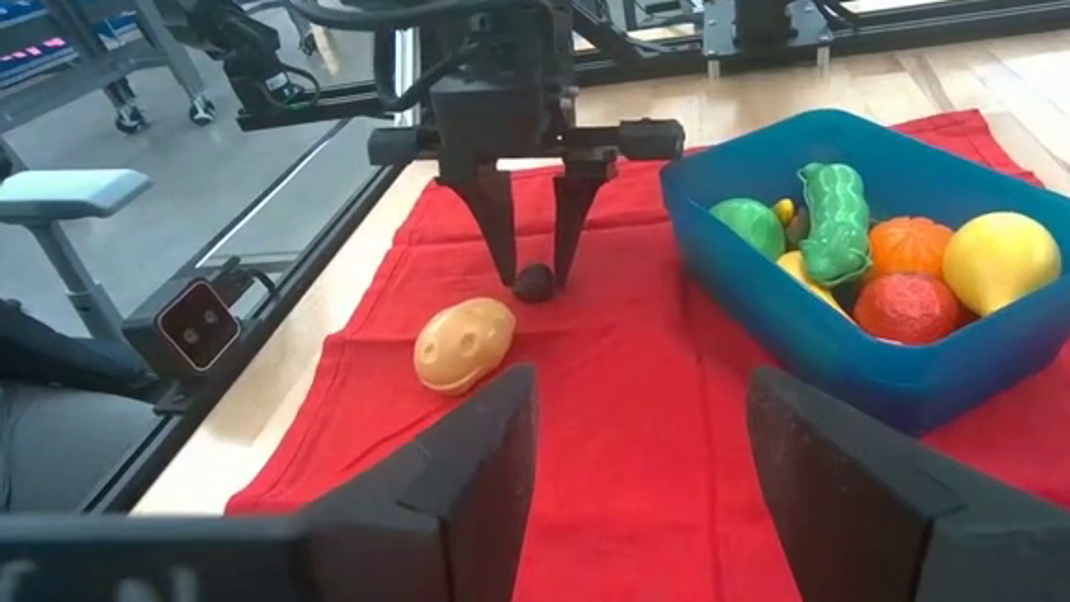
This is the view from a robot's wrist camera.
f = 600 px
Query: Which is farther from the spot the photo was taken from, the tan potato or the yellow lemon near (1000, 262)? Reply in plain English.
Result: Farther: the tan potato
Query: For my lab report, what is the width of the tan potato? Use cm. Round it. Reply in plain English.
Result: Approximately 4 centimetres.
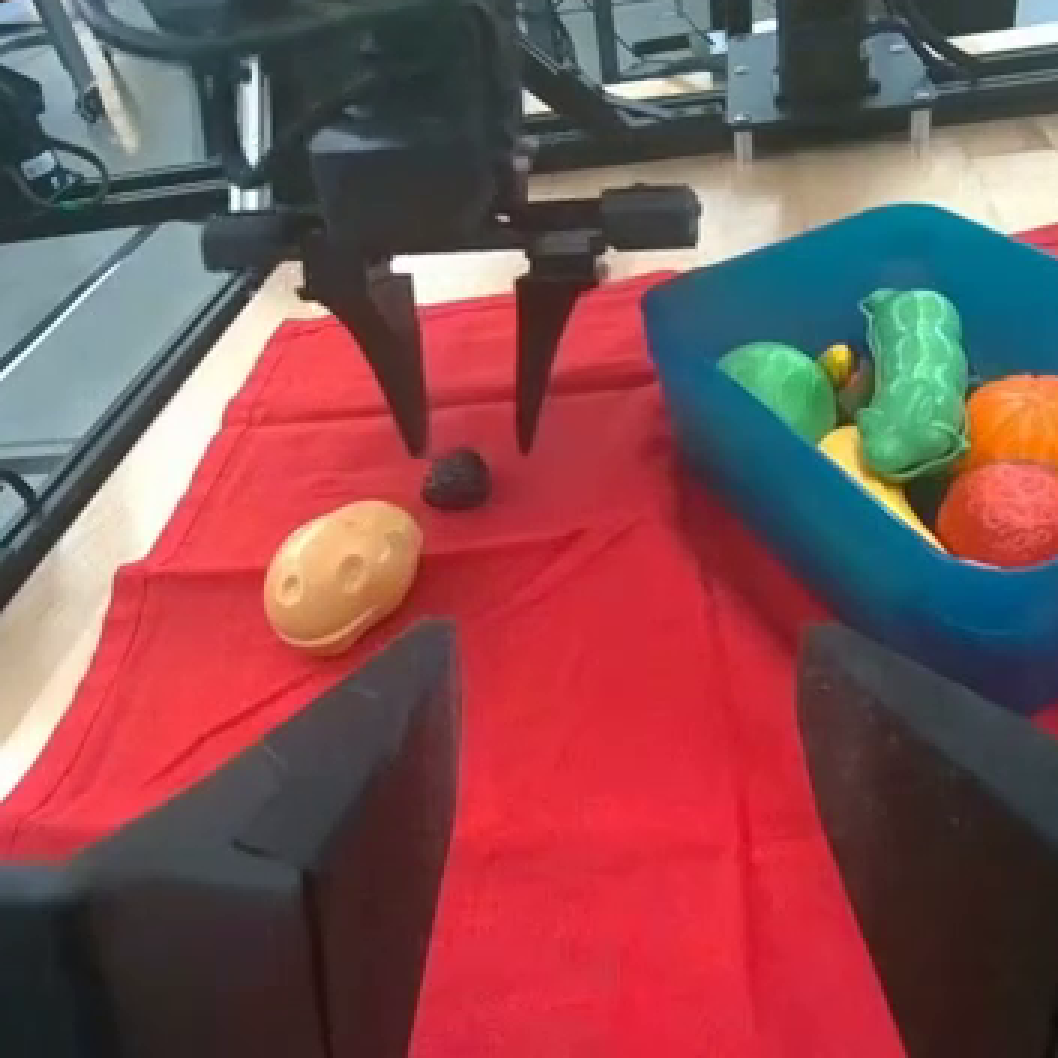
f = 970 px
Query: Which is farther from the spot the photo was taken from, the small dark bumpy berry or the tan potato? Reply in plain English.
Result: Farther: the small dark bumpy berry
